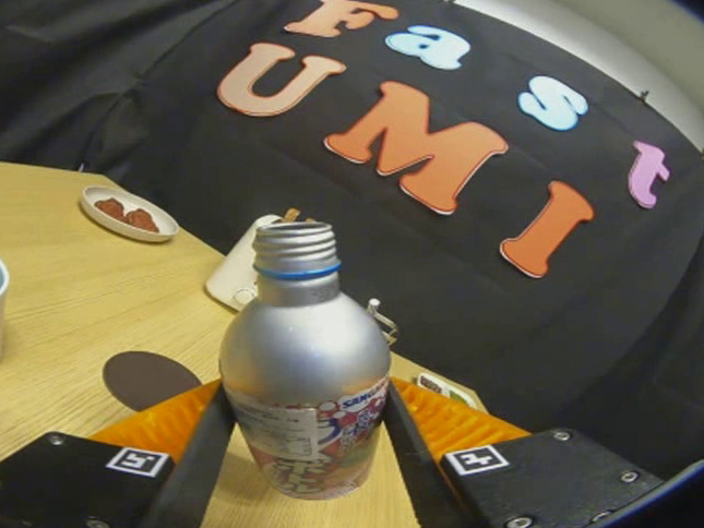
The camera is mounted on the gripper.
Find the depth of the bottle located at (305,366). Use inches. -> 4 inches, roughly.
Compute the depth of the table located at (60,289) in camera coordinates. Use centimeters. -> 27 centimeters or so.
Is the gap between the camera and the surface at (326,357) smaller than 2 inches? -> No
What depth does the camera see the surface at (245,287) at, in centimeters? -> 51 centimeters from the camera.
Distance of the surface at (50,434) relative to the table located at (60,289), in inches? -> ~11 inches
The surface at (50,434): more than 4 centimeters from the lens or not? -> Yes
